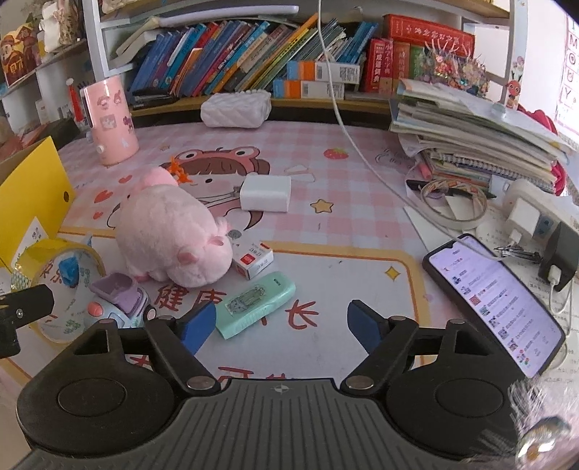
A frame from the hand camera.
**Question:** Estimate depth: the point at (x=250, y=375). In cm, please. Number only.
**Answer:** 16.5

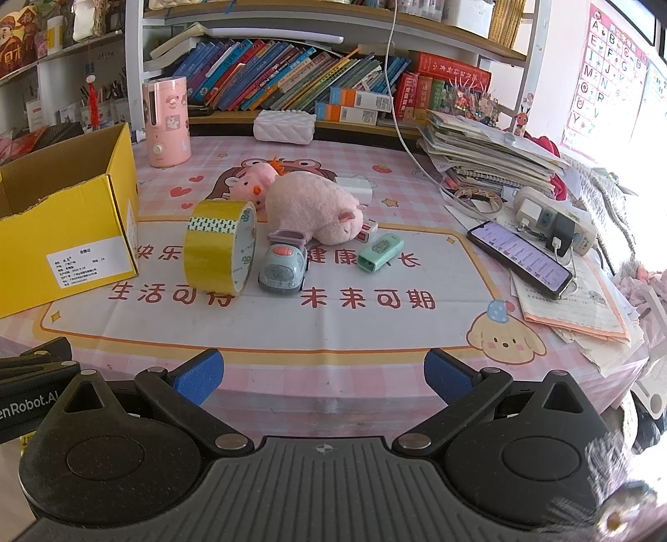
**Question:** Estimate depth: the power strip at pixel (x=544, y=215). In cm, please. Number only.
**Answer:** 41.6

